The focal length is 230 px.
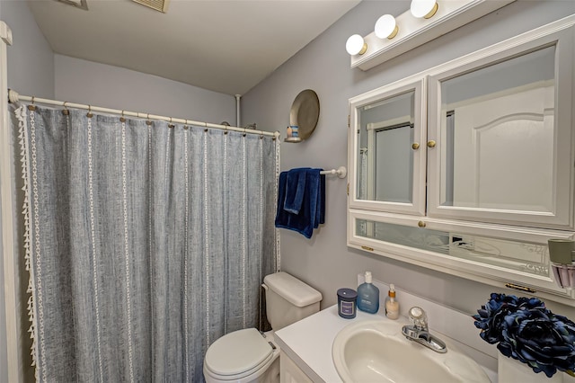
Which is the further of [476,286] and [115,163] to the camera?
[115,163]

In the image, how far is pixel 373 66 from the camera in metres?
1.13

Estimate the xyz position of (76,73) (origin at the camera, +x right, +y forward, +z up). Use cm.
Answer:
(-162, 174, 91)

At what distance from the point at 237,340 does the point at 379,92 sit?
1.61 metres

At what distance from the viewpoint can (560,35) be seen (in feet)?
2.04

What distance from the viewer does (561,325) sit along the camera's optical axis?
522 mm

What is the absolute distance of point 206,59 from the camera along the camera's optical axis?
1.75 meters

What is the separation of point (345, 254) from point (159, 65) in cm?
201

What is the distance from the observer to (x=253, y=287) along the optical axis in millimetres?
1732

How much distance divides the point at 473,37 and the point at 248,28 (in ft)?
3.83

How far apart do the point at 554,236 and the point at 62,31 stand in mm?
2568

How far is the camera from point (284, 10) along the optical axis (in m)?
1.25

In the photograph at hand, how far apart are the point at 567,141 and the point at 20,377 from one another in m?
2.27

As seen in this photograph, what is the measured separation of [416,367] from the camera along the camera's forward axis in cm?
83

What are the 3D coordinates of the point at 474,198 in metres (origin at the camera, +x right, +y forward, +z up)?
(0.65, 0.79, -0.02)

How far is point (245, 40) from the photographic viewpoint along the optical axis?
4.95 feet

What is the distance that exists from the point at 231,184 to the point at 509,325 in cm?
148

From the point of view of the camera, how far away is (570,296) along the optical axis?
2.02ft

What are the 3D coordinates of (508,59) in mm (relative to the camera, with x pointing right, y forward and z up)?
(697, 718, 416)

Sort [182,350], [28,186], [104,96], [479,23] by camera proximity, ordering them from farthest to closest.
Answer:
[104,96] > [182,350] > [28,186] > [479,23]

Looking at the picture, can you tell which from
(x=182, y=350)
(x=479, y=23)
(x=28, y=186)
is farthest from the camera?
(x=182, y=350)

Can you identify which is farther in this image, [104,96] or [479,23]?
[104,96]

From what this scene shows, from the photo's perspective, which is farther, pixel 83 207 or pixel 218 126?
pixel 218 126
